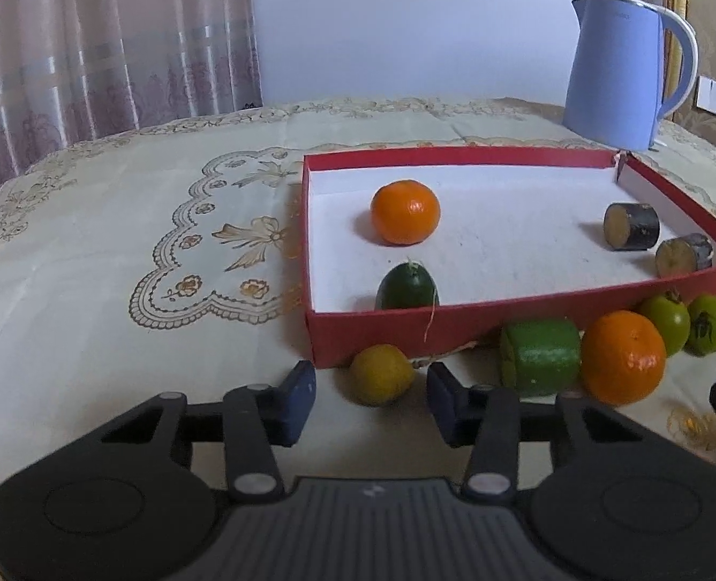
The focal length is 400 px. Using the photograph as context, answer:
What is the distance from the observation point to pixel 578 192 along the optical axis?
31.5cm

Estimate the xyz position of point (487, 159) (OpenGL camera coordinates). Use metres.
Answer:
(0.110, 0.112, -0.316)

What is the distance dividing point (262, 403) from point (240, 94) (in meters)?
1.337

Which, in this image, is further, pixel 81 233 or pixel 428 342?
pixel 81 233

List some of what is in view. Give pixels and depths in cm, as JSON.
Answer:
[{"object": "red tray", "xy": [363, 333], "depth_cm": 16.2}, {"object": "small yellow fruit", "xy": [382, 374], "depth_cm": 15.1}]

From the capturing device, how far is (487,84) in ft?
3.297

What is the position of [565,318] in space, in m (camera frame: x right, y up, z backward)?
(0.096, -0.014, -0.168)

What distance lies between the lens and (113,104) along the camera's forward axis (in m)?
0.741

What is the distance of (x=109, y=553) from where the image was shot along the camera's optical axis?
0.040 meters

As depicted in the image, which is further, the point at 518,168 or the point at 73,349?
the point at 518,168

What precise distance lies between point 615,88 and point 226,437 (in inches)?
23.45

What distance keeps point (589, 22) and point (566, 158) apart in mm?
295

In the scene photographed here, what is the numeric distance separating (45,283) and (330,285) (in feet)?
0.727

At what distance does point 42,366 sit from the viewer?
0.565ft

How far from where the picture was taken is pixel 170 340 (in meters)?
0.193

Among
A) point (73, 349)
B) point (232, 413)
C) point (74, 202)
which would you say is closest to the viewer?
point (232, 413)

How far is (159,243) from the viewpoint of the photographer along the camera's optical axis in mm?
268

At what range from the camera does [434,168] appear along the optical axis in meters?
0.314
